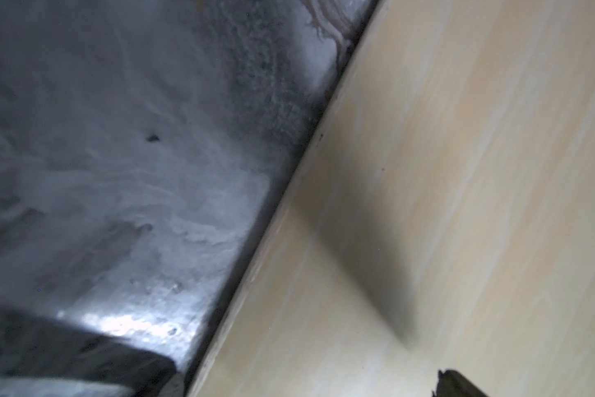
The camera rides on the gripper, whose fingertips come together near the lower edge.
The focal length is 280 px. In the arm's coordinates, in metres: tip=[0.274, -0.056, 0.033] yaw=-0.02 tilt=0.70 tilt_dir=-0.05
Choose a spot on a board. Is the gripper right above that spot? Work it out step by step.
Board: at (489, 232)
Going straight down, the gripper lands at: (280, 355)
Error right in the picture: about 0.090 m
Error up in the picture: about 0.032 m
Picture right, in the arm's axes = (cos(yaw), sin(yaw)) = (cos(-0.02), sin(-0.02)) = (1.000, -0.020)
Picture up, in the arm's axes = (-sin(yaw), cos(yaw)) = (0.020, 1.000)
Move = error right * picture right + error up * picture up = 0.090 * (1.000, -0.020) + 0.032 * (0.020, 1.000) = (0.091, 0.030) m
New position = tip + move = (0.274, -0.056) + (0.091, 0.030) = (0.365, -0.026) m
Distance to move = sqrt(0.091^2 + 0.030^2) = 0.096 m
Lined up (within 0.02 m)? 0.096 >= 0.02, so no
